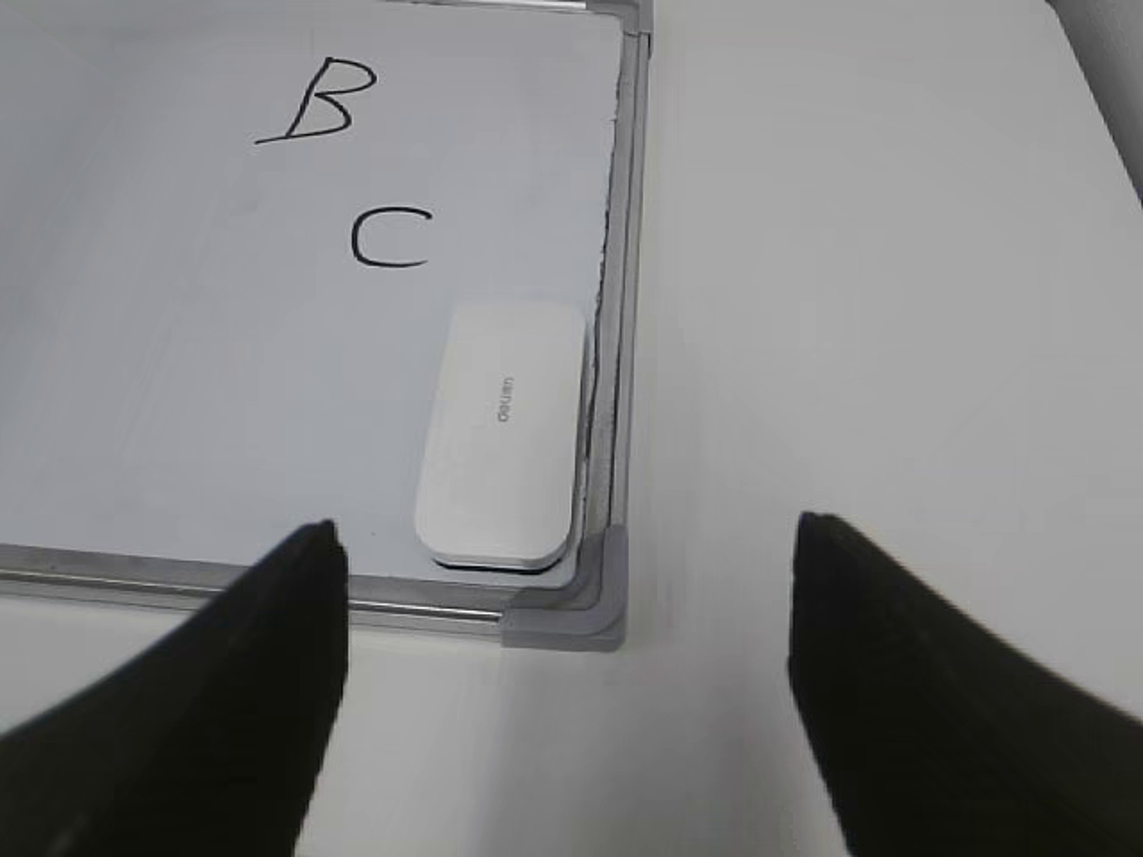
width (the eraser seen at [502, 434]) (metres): 0.063
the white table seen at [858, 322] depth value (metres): 0.436
